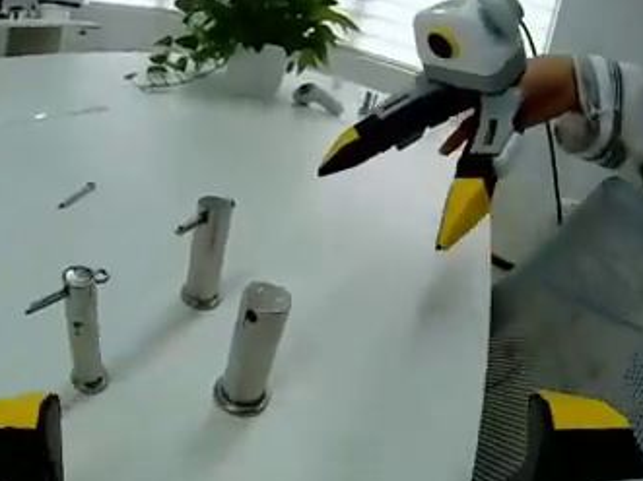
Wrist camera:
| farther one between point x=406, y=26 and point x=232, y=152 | Point x=406, y=26 |
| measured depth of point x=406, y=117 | 0.320 meters |
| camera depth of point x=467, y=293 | 0.348 meters |
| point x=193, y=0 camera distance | 0.755 meters |
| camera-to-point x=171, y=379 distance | 0.185 meters |
